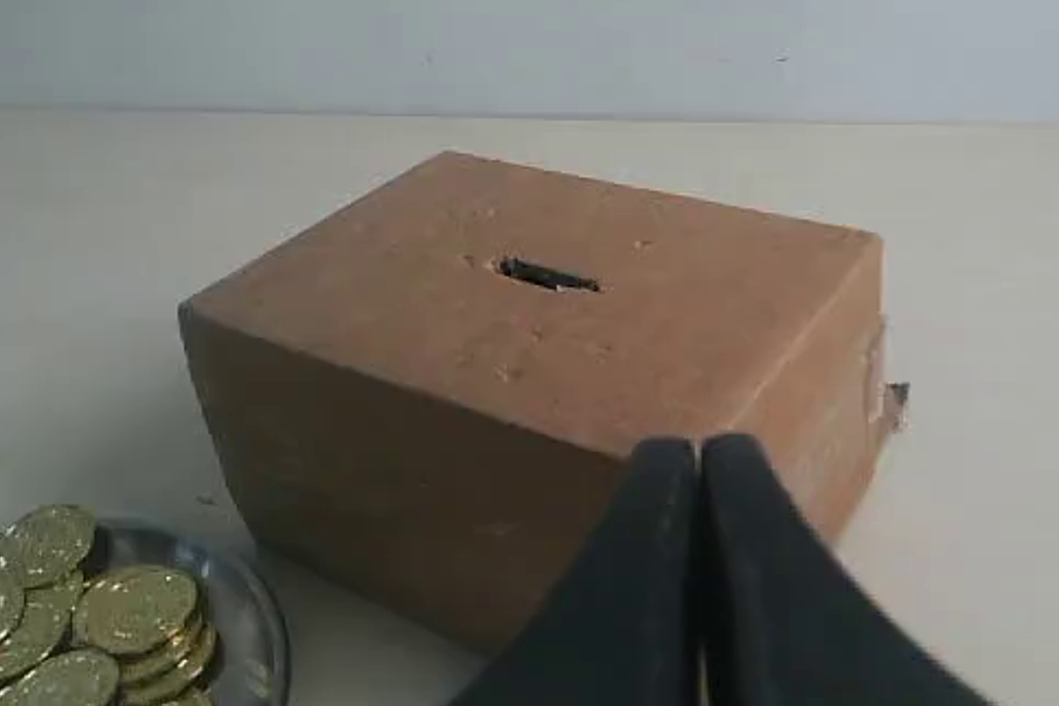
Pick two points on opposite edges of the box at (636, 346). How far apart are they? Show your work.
Actual size ≈ 24.1 cm
Opposite edges: (226, 484), (881, 265)
Apparent size = √((881 - 226)² + (484 - 265)²) = 691 px
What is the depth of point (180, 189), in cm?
67.6
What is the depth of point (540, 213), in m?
0.39
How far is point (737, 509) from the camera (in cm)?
9.8
